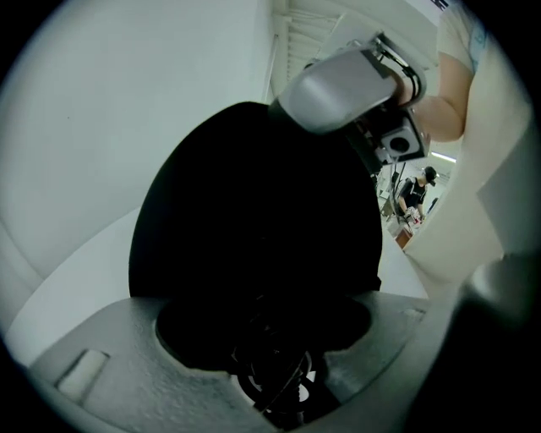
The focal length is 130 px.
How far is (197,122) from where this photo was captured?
408mm

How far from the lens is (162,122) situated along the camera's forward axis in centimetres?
25.8

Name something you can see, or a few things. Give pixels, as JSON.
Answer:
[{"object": "hair dryer", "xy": [262, 334]}]

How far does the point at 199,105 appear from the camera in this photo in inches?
15.04

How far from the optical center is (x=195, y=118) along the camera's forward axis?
39.2 centimetres

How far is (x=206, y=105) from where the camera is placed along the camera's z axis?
1.383ft

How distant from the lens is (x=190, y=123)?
375mm

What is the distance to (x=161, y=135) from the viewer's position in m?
0.274
